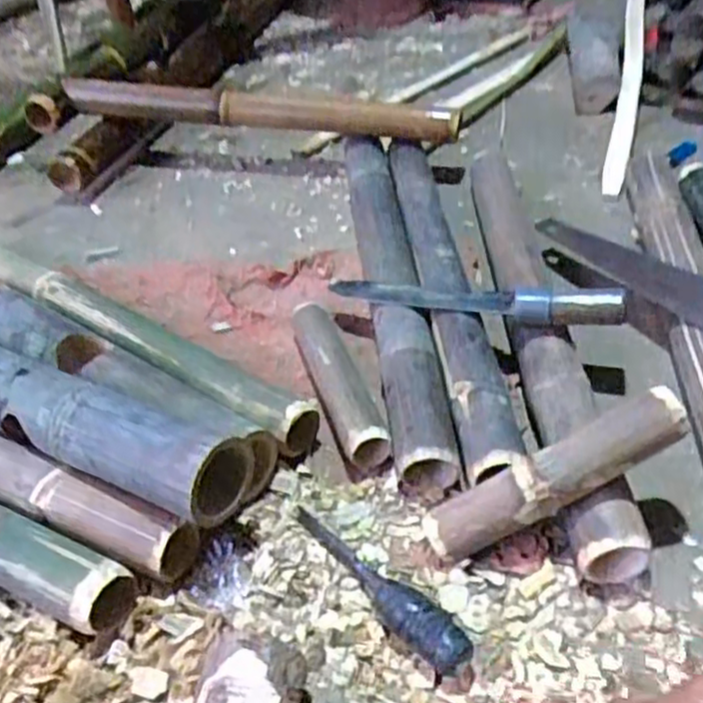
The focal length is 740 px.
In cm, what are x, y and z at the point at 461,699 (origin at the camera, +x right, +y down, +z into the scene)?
(8.2, 25.8, 54.8)

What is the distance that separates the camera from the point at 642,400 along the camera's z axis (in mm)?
580

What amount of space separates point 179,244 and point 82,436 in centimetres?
45.9

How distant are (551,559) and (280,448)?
10.21 inches

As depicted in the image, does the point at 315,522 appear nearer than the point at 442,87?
Yes

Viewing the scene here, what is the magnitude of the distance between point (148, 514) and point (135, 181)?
2.272ft

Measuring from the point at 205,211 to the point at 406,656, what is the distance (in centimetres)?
72.3

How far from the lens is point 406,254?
33.55 inches

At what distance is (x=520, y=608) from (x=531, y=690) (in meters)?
0.066

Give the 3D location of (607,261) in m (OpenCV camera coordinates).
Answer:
(0.304, -0.107, 0.878)

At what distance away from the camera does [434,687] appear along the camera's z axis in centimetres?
55.6

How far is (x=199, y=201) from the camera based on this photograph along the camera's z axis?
3.639 feet

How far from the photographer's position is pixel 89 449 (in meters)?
0.613

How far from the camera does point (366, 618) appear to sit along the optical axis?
0.593 meters

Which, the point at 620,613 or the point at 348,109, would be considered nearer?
the point at 620,613

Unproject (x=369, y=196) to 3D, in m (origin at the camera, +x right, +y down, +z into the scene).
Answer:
(0.024, -0.206, 0.980)

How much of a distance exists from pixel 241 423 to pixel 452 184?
0.533 m

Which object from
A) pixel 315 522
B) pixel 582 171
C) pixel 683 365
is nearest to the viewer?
pixel 315 522

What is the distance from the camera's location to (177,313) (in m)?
0.897

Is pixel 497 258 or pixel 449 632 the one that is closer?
pixel 449 632

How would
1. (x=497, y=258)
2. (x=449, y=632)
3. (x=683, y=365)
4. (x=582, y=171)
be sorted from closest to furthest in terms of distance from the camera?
(x=449, y=632)
(x=683, y=365)
(x=497, y=258)
(x=582, y=171)

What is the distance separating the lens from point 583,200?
1026 mm

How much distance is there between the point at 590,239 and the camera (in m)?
0.898
